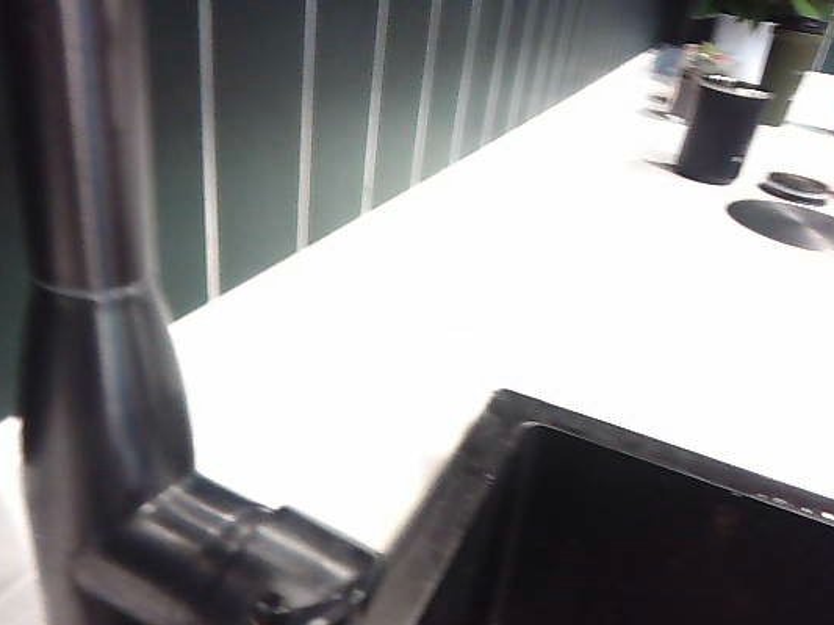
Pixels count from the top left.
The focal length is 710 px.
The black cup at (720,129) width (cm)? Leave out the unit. 7.3
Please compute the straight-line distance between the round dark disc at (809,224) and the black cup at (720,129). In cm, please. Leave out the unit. 15.3
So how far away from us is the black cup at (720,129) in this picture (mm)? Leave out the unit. 823
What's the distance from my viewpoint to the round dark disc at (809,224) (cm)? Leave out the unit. 76.7
